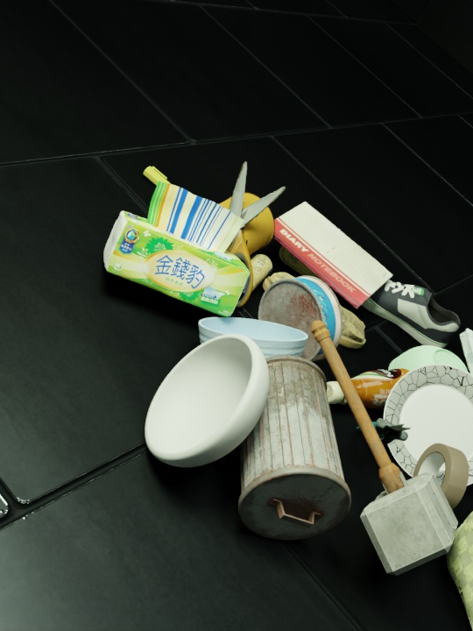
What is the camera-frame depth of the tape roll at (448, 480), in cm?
112.9
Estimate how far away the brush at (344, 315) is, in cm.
131.5
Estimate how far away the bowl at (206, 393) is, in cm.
96.3
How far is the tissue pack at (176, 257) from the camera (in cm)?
114.8
